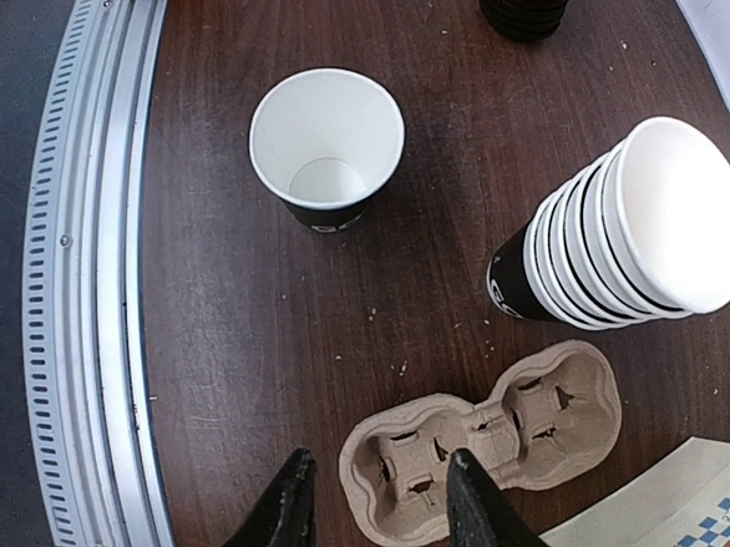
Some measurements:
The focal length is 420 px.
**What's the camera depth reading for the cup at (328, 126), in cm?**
29.2 cm

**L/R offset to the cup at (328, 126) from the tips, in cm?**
3.6 cm left

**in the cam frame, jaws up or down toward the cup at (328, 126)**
up

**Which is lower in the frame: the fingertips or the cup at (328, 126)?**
the fingertips

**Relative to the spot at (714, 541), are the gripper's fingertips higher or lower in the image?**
higher

